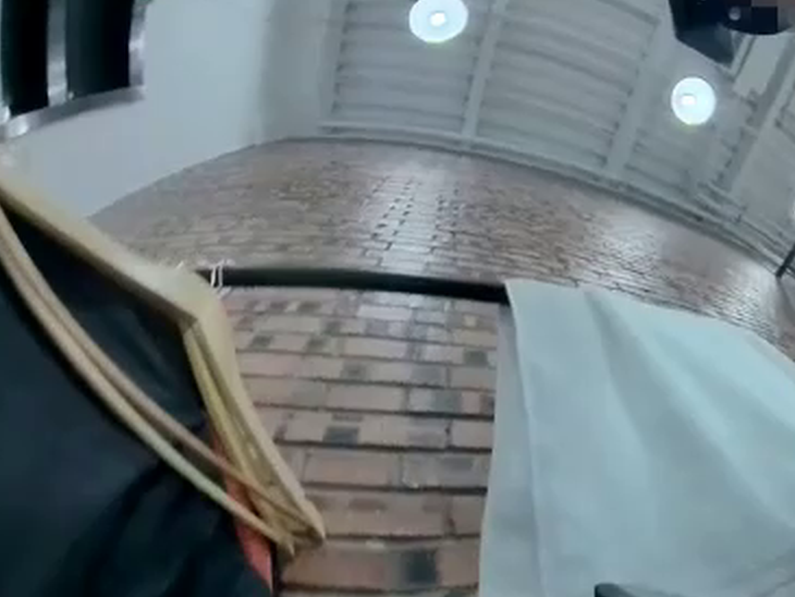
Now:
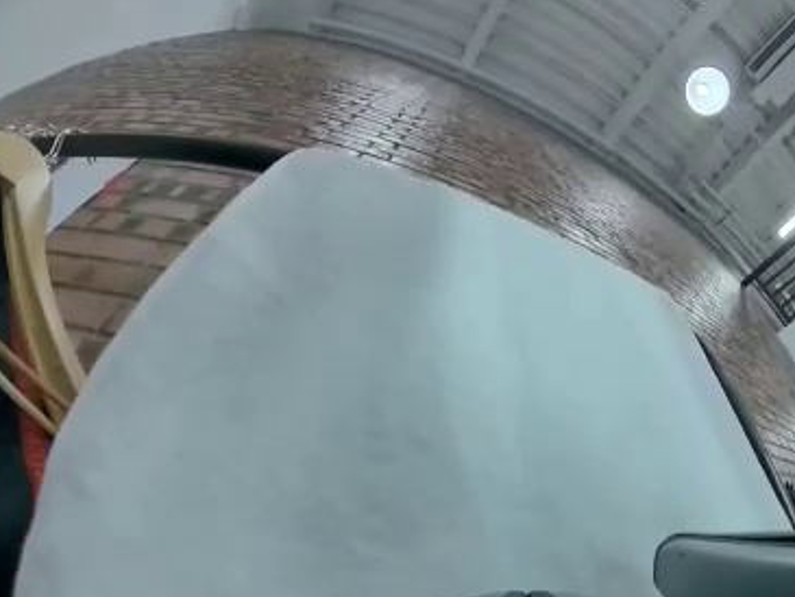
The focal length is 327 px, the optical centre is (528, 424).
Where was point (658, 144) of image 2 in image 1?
[661, 163]
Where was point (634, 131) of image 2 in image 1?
[636, 157]
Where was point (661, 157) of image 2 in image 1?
[666, 175]
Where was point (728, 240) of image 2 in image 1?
[751, 235]
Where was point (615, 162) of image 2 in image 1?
[625, 191]
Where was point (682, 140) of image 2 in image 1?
[682, 152]
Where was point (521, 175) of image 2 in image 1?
[560, 234]
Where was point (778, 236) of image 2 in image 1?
out of view
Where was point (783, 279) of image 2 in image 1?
out of view
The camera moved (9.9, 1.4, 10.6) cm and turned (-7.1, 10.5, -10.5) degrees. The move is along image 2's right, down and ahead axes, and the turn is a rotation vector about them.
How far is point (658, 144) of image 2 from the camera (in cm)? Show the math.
Same point in image 1: (661, 163)
Lens distortion: too large to triangulate
Depth ≈ 342.7 cm
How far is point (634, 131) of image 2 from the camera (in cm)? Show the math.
Same point in image 1: (636, 157)
Lens distortion: too large to triangulate
Depth ≈ 328.8 cm
